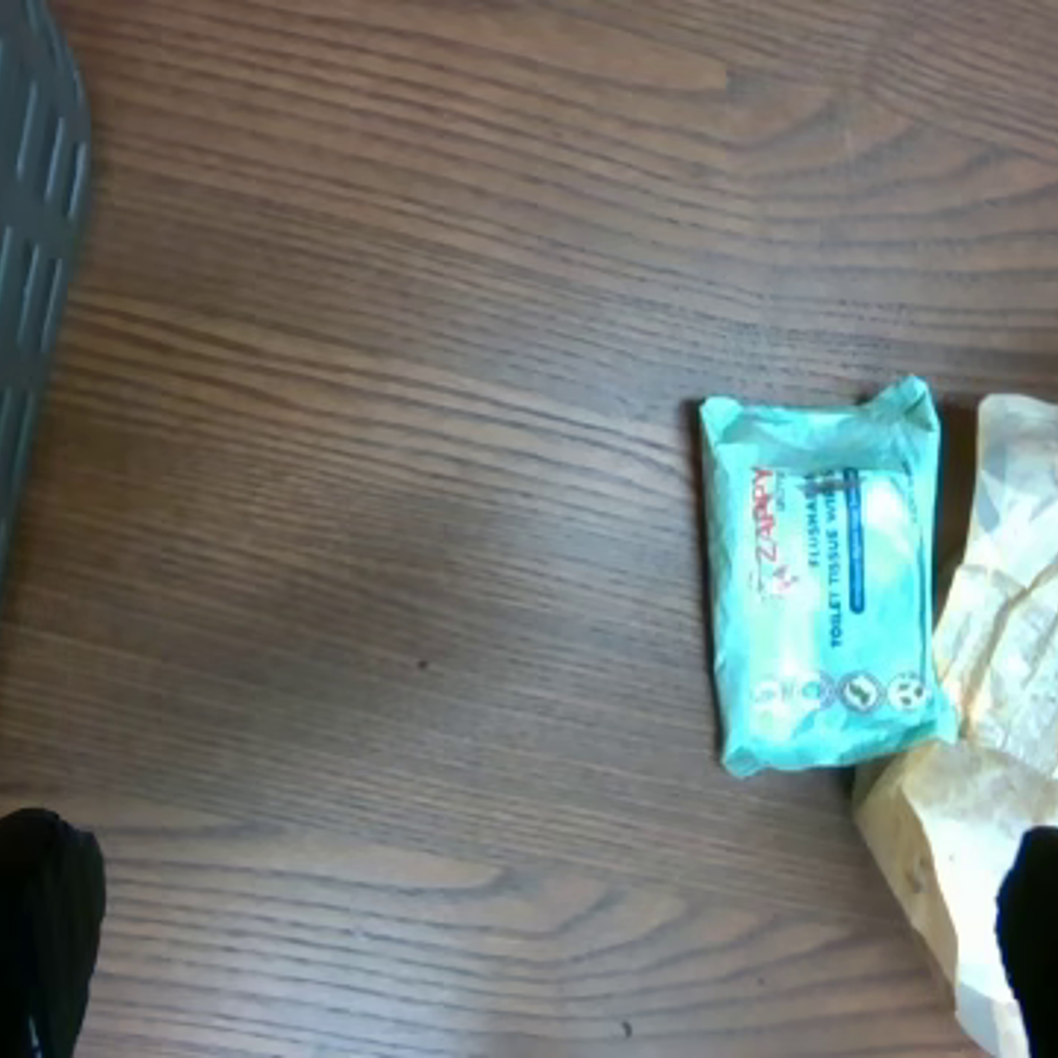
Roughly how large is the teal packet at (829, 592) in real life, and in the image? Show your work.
Real size ≈ 11.9 cm
Opposite edges: (818, 409), (840, 764)
Apparent size = √((840 − 818)² + (764 − 409)²) = 356 px
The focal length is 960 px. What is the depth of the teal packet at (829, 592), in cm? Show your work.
Distance = focal length × real size ÷ apparent size = 960 × 11.9 ÷ 356 = 32.1 cm
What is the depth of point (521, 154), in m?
0.311
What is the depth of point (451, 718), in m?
0.326
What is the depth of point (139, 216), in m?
0.300
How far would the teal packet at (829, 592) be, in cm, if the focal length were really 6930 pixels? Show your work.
Distance = focal length × real size ÷ apparent size = 6930 × 11.9 ÷ 356 = 231.6 cm
